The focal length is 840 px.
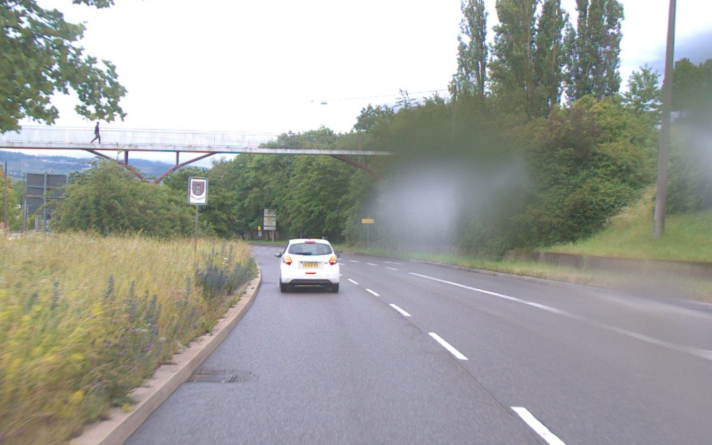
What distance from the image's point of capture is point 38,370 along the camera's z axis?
5606 mm

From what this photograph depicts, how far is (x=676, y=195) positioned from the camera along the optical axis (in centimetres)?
2936

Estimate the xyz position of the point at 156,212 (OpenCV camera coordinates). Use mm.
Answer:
(-8999, -422, 37820)

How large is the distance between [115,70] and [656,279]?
1661 centimetres

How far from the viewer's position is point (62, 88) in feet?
44.1

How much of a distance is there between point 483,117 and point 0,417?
74325mm

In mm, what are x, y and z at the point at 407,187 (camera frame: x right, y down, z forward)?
(3573, -2288, 57867)

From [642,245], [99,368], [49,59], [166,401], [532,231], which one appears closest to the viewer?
[99,368]

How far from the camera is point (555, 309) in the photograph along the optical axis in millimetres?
18481

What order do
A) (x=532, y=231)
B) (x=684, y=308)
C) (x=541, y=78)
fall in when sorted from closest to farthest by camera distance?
(x=684, y=308) → (x=532, y=231) → (x=541, y=78)

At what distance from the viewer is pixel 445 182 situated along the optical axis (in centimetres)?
5625

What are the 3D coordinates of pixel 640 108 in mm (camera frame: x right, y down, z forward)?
(16998, -6479, 49797)

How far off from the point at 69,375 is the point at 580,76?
65.6 meters

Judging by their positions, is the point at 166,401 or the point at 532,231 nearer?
the point at 166,401

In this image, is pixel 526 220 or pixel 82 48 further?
pixel 526 220

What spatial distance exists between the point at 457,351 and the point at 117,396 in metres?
5.80

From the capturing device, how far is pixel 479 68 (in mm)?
79056

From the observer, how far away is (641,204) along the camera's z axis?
3604 cm

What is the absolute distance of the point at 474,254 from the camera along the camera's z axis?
47.0 metres

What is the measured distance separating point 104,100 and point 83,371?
7145mm

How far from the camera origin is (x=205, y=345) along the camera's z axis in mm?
10956

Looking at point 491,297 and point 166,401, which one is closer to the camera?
point 166,401

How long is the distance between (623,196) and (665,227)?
6.61 metres
